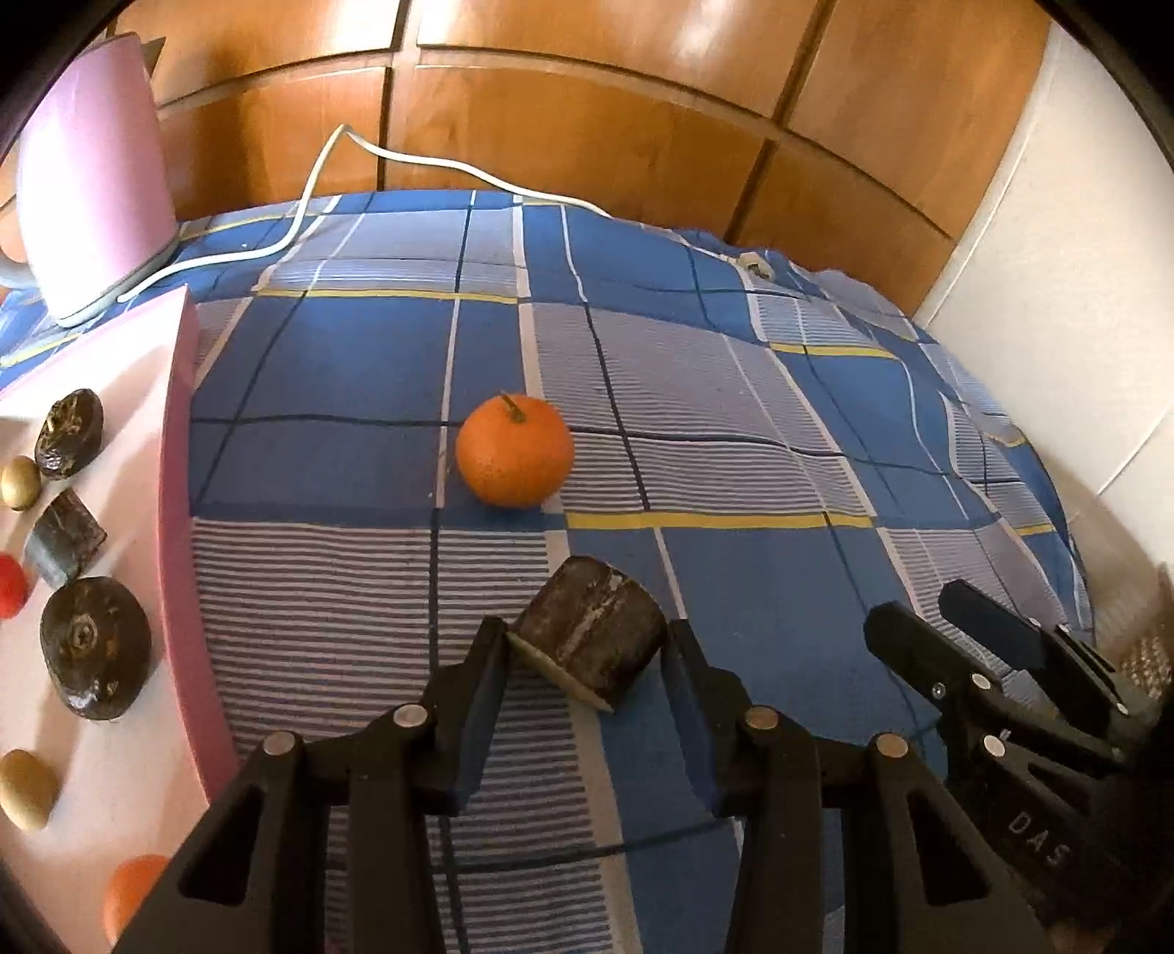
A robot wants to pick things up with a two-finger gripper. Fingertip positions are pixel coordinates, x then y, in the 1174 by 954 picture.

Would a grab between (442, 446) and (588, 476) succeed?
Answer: Yes

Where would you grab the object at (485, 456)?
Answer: [[437, 444], [589, 506]]

